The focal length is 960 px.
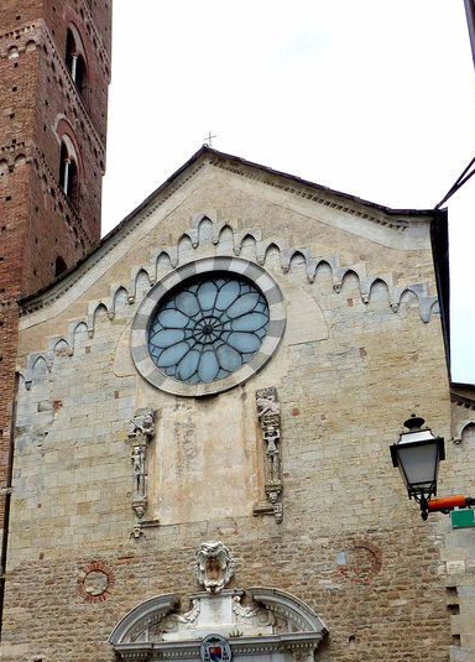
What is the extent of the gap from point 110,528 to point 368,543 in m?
3.99

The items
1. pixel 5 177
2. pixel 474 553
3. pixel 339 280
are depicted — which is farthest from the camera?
pixel 5 177

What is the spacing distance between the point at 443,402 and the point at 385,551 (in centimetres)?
227

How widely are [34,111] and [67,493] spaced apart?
8362 millimetres

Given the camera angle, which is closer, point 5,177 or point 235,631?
point 235,631

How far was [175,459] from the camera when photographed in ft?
48.6

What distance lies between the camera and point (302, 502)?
1391 centimetres

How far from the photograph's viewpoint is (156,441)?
15063mm

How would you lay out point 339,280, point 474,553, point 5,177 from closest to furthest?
1. point 474,553
2. point 339,280
3. point 5,177

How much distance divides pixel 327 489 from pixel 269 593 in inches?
66.5

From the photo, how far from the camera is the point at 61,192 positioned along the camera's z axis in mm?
20410

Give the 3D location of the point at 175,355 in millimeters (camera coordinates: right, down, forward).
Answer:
(-1032, 408, 15759)

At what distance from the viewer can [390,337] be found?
1455cm

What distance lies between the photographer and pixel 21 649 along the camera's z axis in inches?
565

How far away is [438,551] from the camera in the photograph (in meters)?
13.0

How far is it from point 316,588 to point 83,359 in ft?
18.6

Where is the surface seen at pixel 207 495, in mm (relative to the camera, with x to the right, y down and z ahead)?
(-458, 2476, 14401)

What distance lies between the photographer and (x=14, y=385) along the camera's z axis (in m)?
16.6

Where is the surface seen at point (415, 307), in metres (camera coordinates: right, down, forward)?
(2.69, -0.36, 14.67)

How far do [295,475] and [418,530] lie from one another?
6.46 ft

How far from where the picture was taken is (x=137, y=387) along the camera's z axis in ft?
51.3

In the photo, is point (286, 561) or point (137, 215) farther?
point (137, 215)

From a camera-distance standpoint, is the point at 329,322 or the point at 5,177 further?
the point at 5,177
